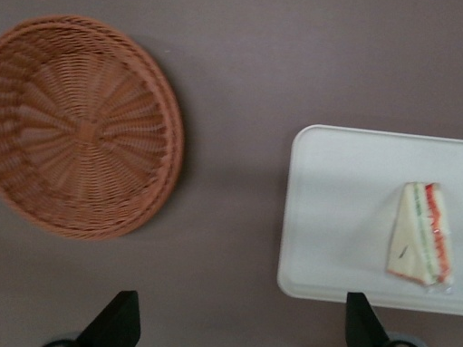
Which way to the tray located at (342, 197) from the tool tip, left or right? Right.
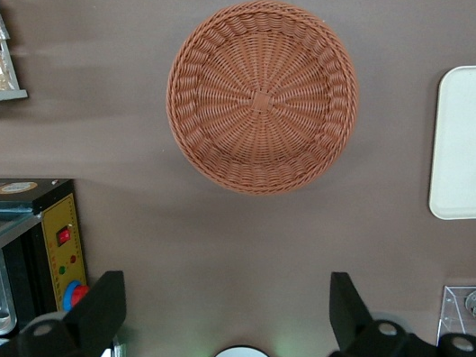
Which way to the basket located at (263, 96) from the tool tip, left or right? Right.
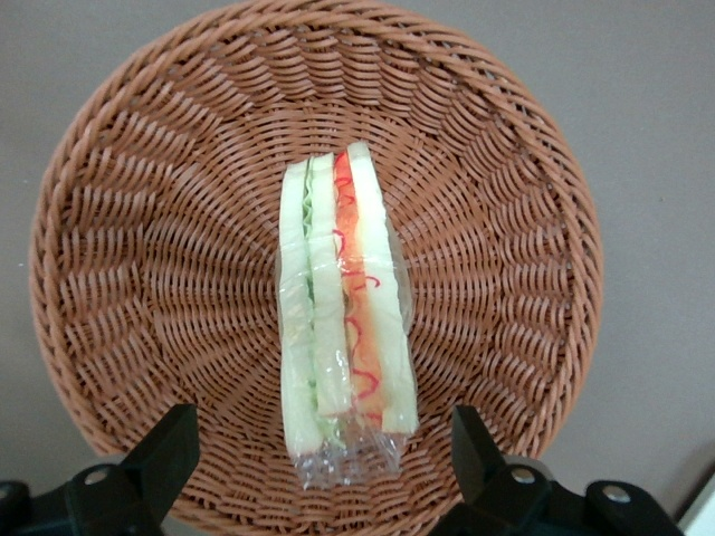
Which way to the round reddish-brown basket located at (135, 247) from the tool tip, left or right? Left.
